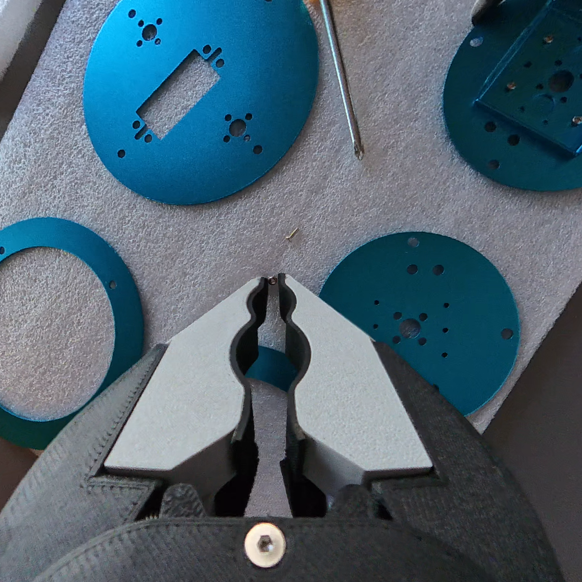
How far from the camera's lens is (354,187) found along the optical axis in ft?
0.501

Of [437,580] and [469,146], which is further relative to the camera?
[469,146]

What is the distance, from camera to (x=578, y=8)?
13.9 cm

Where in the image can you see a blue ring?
(44, 332)

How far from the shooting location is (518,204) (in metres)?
0.142

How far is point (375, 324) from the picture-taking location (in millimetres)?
144

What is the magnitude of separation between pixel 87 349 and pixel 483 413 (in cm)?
18.5

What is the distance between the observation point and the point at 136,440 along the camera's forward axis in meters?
0.067

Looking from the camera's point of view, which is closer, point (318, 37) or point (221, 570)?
point (221, 570)

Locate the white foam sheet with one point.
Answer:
(221, 239)

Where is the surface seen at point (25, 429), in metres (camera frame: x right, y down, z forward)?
(-0.138, 0.073, 0.165)

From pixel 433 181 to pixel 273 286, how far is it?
8.1 centimetres

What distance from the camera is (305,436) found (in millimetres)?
69

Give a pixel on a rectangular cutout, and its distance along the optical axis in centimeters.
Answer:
(200,78), 16.8 centimeters

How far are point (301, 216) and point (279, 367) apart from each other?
0.225 ft

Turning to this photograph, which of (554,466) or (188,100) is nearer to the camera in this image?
(554,466)

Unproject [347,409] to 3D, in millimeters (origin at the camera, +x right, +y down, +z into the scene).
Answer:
(13, 27, 75)

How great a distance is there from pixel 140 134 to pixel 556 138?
0.180 metres

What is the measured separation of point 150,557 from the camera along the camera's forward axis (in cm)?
4.6

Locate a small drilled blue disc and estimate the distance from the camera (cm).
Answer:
(419, 320), 14.1 cm

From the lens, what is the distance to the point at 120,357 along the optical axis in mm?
161

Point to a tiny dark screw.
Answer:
[272, 279]
